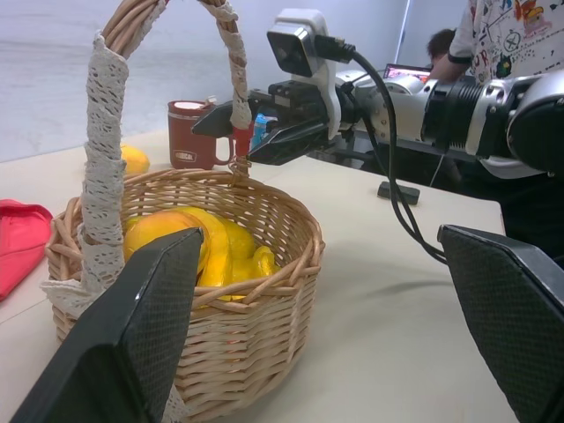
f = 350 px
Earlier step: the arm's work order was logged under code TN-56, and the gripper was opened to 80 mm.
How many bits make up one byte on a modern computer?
eight bits
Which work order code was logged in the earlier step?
TN-56
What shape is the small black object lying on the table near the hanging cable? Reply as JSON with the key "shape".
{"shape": "rectangular"}
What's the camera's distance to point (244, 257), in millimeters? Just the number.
317
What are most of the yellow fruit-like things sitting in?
a wicker basket
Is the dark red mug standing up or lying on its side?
standing upright
